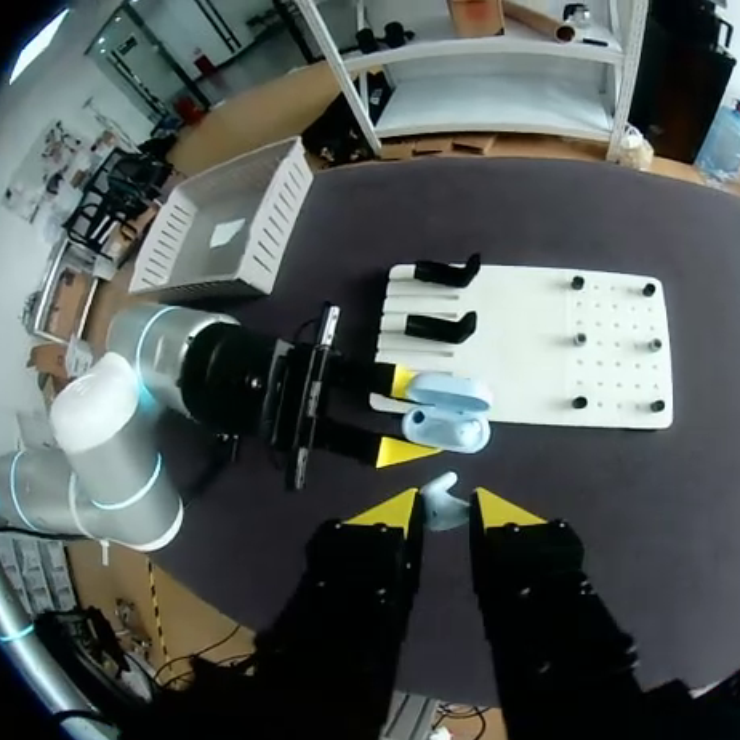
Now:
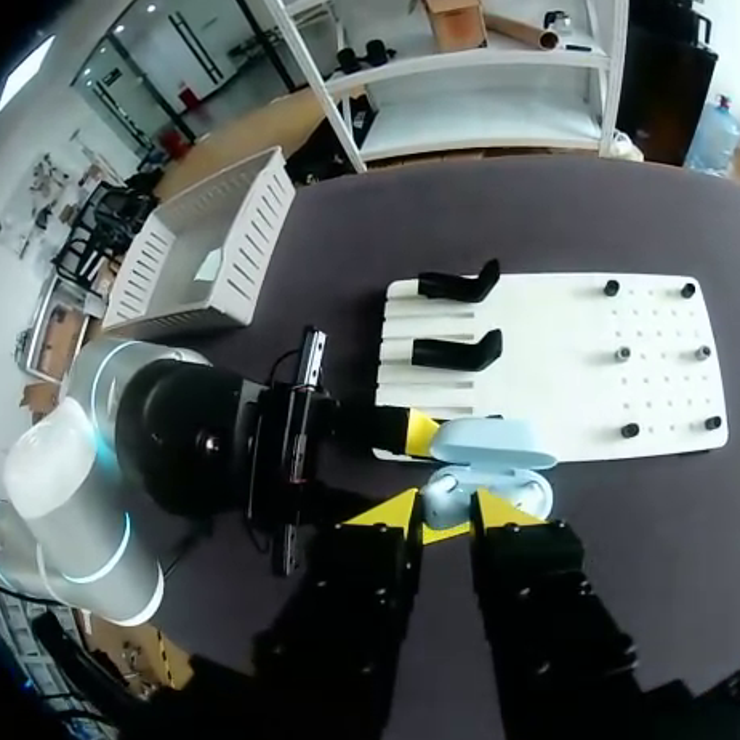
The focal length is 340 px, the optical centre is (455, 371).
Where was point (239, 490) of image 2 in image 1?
[267, 422]
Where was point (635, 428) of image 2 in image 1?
[583, 401]
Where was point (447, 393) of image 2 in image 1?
[432, 359]
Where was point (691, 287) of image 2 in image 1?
[651, 287]
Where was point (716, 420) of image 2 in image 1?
[660, 404]
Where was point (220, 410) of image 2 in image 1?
[261, 360]
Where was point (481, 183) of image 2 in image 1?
[478, 181]
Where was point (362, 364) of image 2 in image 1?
[365, 331]
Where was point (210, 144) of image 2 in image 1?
[225, 112]
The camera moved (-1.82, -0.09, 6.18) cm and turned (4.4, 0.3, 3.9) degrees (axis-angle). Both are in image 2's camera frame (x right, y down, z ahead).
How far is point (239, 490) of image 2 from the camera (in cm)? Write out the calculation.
Match in image 1: (267, 422)
Lens distortion: too large to triangulate
Depth by eye ≈ 13.4 cm
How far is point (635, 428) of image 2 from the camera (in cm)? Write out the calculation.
Match in image 1: (583, 401)
Lens distortion: too large to triangulate
Depth by eye ≈ 22.3 cm
